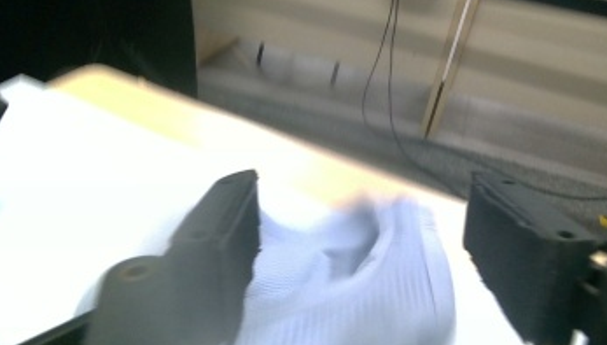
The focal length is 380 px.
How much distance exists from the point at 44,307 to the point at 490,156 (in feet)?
4.981

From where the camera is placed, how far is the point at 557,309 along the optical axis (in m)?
0.068

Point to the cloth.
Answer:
(352, 314)

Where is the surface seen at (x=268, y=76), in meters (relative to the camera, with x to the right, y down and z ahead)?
(-0.161, -0.454, 1.806)

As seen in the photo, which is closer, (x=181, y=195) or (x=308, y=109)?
(x=181, y=195)

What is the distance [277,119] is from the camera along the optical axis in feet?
5.166

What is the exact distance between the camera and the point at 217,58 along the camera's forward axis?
6.248 ft

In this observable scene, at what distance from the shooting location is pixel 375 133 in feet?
5.010

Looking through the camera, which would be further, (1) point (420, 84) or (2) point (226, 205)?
(1) point (420, 84)

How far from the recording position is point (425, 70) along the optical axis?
134.3cm

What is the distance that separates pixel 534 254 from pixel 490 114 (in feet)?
5.786

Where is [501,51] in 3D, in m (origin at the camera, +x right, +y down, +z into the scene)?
(0.643, -0.393, 1.191)

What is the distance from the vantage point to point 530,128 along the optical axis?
155.5cm

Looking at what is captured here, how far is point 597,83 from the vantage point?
3.683 feet

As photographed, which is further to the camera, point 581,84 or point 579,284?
point 581,84

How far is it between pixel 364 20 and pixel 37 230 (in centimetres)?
122.0

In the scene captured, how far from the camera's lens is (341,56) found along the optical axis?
1453 millimetres

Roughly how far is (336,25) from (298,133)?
43.1cm
